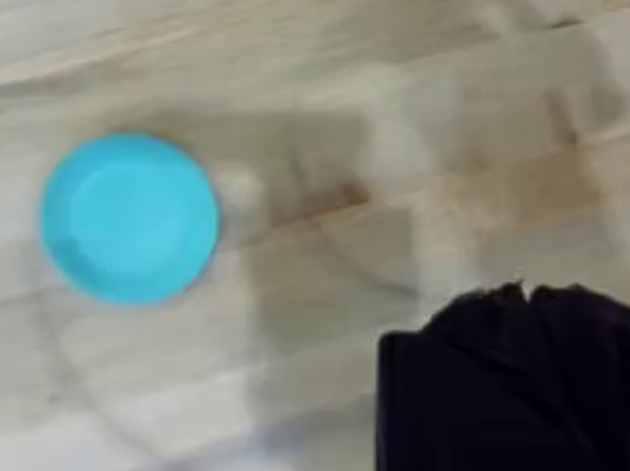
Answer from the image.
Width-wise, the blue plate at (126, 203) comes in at 11cm.
